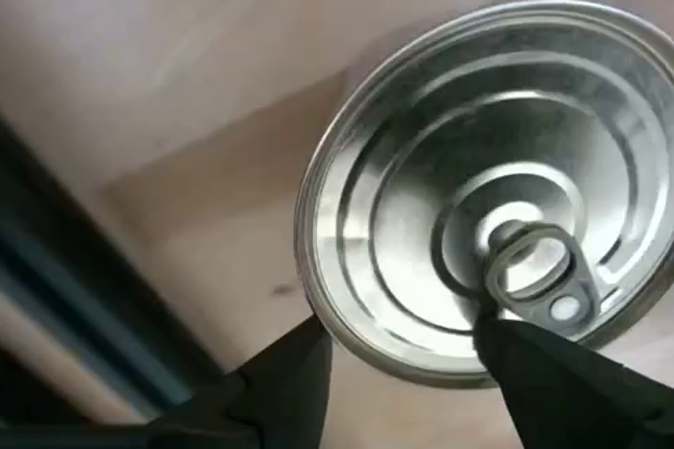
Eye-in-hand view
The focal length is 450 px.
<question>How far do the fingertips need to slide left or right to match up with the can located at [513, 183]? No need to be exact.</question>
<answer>2 centimetres right</answer>
